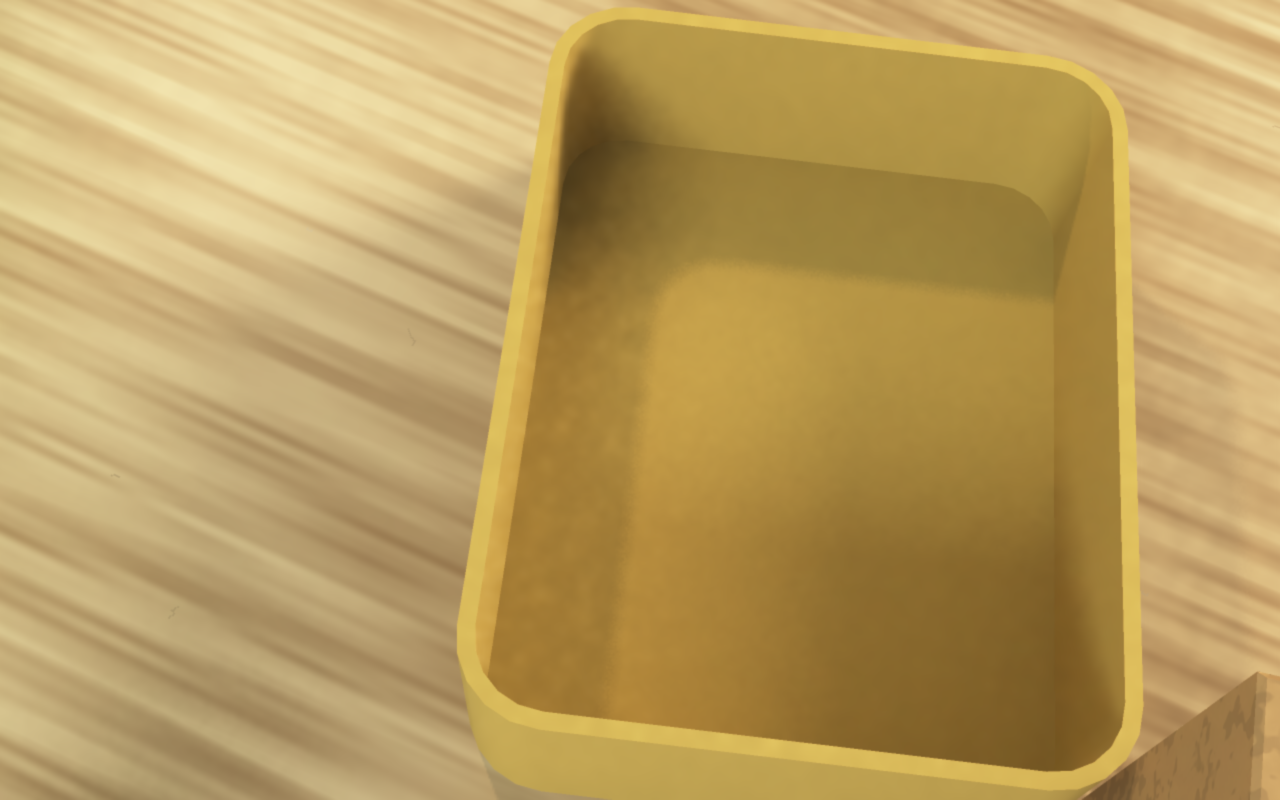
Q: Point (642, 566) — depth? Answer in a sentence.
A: Seen from the camera, point (642, 566) lies at a depth of 10.0 inches.
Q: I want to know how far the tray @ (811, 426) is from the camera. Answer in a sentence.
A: Seen from the camera, the tray @ (811, 426) lies at a depth of 10.4 inches.
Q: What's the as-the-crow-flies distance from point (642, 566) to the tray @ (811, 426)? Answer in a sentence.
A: The estimated distance from the tray @ (811, 426) to point (642, 566) is 1.4 inches.
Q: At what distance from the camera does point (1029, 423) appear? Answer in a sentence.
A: Seen from the camera, point (1029, 423) lies at a depth of 10.5 inches.
